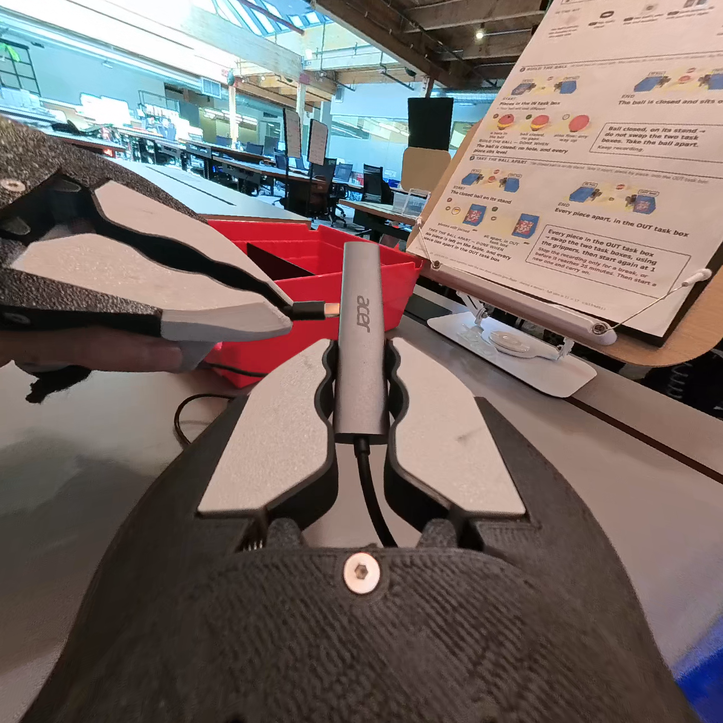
- estimated depth of the hub @ x=362, y=313: 142 millimetres
- farther target (the plug @ x=313, y=310, the surface at x=255, y=467): the plug @ x=313, y=310
- the surface at x=46, y=199 depth value: 114 millimetres
- the plug @ x=313, y=310–the hub @ x=362, y=313 distance: 25 millimetres
